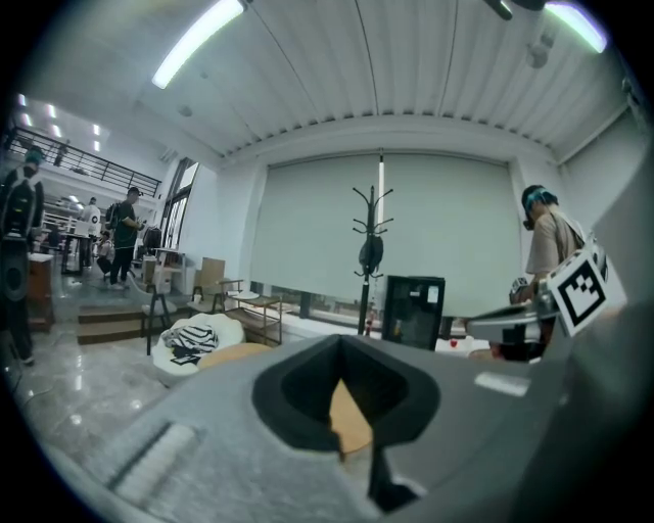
- Say whether point <452, 217> is located less than 0.8 m from the camera that shot this. Return a boolean.
- False
- Please give distance of point <281, 182> from point <346, 147>.
- Around 1.0 m.
- Tell me whether point <305, 115> is closer to the camera than point <281, 182>. Return a boolean.
- True
- Along the viewing direction, how far away is point <328, 274>?
- Around 1.7 m.
- How far is point <261, 259> from me, looking through this camera?
- Around 1.9 m.
- Depth reading at point <325, 208>?
- Around 1.7 m.
- What's the camera depth reading for point <346, 147>?
- Around 1.6 m.
- how far point <261, 259> from point <328, 274>
- Around 1.0 m.
